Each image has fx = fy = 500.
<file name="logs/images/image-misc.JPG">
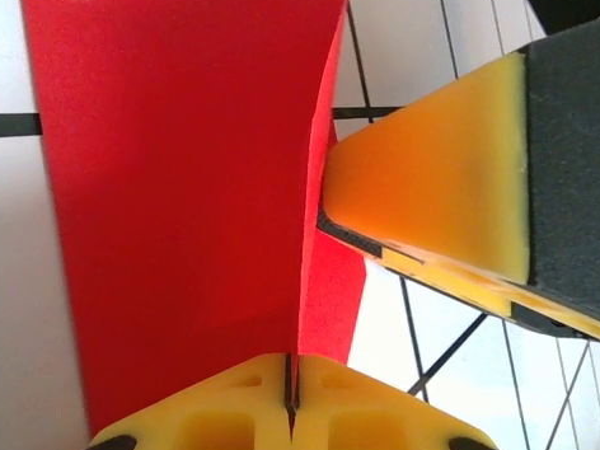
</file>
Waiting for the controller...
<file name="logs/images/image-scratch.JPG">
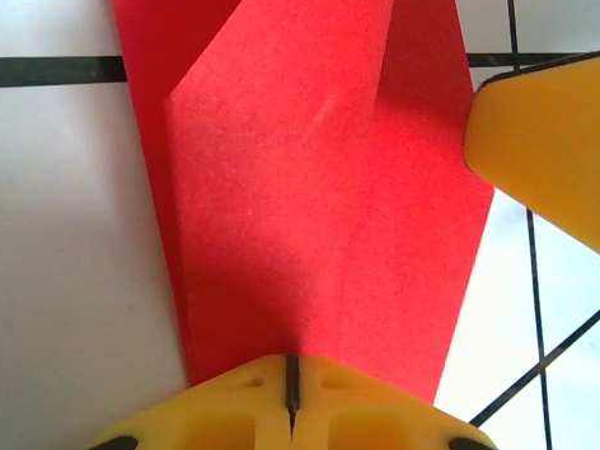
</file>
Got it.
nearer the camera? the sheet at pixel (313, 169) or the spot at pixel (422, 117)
The sheet at pixel (313, 169).
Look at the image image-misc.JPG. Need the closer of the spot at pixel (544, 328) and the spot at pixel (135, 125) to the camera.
The spot at pixel (135, 125).
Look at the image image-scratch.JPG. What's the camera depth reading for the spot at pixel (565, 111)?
About 2.9 inches.
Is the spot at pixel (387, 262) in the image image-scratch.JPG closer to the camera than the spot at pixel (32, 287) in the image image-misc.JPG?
No.
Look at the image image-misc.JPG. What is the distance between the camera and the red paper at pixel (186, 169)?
About 4.2 inches.
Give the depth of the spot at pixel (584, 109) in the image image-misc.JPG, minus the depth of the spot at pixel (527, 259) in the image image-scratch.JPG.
-3.5 inches.
